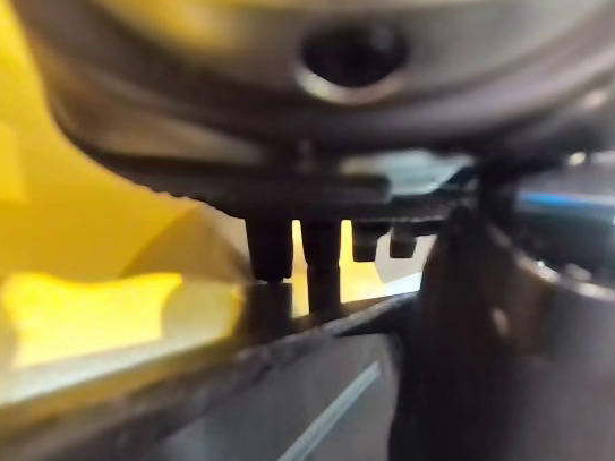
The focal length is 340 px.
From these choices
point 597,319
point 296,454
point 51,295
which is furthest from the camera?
point 296,454

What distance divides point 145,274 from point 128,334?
17 millimetres

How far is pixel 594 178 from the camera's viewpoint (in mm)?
50

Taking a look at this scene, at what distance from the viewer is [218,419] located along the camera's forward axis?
83 millimetres

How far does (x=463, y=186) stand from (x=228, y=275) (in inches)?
3.36

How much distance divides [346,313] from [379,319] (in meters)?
0.01

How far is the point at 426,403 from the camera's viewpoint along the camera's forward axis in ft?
0.18

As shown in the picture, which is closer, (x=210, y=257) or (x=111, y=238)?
(x=111, y=238)

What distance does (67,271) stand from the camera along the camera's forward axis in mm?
78

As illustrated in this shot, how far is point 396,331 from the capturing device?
4.31 inches

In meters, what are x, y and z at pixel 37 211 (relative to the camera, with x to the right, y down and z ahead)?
(-0.058, -0.004, 0.078)

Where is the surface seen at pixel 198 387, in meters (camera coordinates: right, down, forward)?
(-0.022, 0.033, 0.069)

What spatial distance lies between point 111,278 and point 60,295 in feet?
0.04

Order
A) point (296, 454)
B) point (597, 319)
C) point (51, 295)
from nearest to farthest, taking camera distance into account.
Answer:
point (597, 319), point (51, 295), point (296, 454)

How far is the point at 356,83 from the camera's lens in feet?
0.16

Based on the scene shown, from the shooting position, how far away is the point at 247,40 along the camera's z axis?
44mm

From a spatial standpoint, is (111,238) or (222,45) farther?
(111,238)

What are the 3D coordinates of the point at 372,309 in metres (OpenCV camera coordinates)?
(0.020, 0.024, 0.100)

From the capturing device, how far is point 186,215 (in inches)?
4.60

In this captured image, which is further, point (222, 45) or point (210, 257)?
point (210, 257)

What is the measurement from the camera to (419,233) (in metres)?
0.12

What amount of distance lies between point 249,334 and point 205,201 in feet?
0.17

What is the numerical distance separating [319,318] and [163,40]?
0.263 ft
